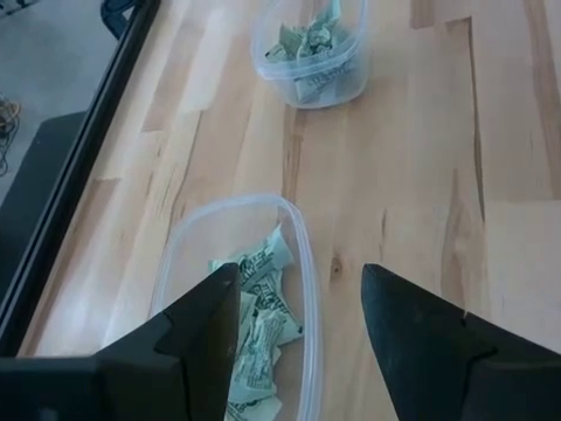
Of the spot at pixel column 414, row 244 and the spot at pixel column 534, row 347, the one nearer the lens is the spot at pixel column 534, row 347.
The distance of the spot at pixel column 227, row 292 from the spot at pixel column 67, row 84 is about 270.2 cm.
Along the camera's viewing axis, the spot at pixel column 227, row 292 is 8.5 cm out.
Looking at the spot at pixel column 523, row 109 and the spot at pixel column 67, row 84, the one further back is the spot at pixel column 67, row 84.
